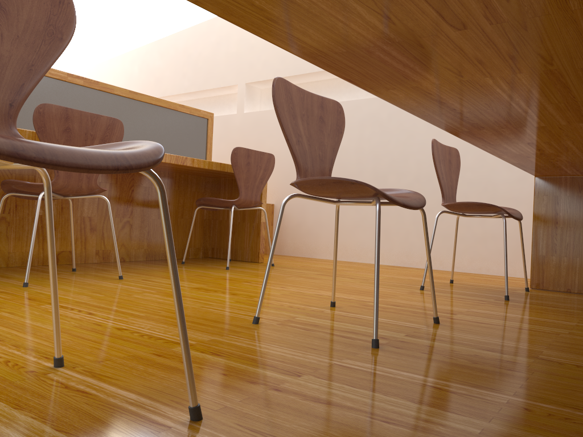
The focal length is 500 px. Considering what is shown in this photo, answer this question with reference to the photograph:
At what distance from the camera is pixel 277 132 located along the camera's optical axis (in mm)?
4192

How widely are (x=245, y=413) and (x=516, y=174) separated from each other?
111 inches

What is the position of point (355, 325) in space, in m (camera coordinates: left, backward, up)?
(-0.18, -1.42, -0.30)

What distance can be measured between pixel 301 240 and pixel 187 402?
3.25m

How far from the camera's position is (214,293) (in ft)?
6.22

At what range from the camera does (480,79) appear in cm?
92

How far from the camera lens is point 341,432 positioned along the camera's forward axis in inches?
27.2

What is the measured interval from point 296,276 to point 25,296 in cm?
129

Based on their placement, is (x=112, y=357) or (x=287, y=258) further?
(x=287, y=258)

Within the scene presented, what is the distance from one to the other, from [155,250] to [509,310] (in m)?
2.12

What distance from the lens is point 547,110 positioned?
44.7 inches

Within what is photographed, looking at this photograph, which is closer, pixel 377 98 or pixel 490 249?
pixel 490 249

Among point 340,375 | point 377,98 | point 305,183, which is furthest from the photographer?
point 377,98

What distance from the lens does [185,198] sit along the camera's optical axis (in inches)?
132

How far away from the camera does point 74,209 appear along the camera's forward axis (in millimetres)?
2705

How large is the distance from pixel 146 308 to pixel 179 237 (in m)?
1.81

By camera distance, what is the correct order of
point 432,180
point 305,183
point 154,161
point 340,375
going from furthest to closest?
1. point 432,180
2. point 305,183
3. point 340,375
4. point 154,161

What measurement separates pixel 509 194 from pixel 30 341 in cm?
282

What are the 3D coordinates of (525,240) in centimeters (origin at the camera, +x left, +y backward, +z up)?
(-142, -306, -13)

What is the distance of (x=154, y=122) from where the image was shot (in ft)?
10.4

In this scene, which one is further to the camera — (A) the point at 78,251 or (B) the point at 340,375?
(A) the point at 78,251

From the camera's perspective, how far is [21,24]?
0.83 meters

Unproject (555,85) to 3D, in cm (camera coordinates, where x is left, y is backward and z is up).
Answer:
(-49, -93, 25)
